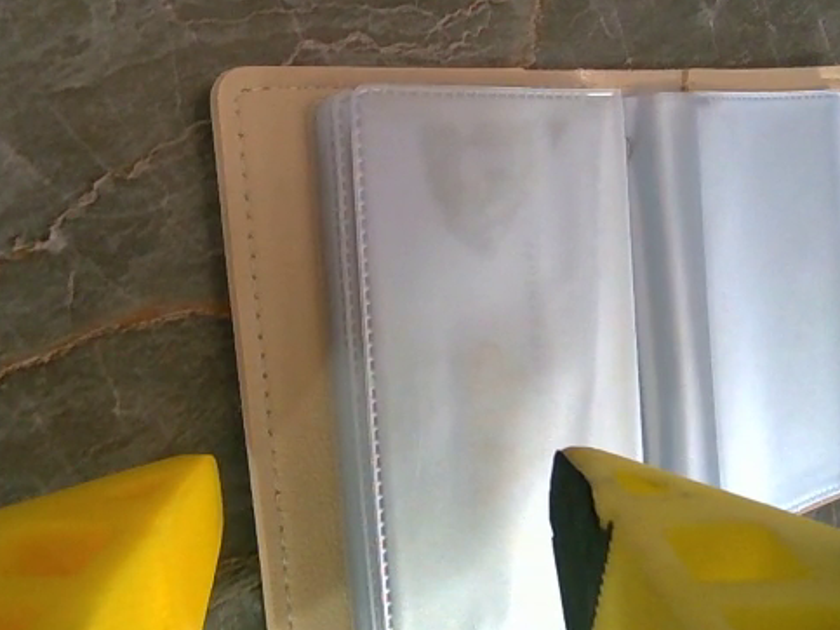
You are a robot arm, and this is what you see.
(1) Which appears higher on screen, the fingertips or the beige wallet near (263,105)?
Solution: The beige wallet near (263,105)
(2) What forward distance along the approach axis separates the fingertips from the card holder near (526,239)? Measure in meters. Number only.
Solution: 0.036
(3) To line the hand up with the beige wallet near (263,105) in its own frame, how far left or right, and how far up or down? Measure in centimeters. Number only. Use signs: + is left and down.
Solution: (+1.8, -4.4)
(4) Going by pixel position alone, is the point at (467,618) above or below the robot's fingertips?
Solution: Below
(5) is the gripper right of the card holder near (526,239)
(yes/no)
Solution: No
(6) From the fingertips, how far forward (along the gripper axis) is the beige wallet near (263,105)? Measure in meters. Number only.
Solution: 0.034
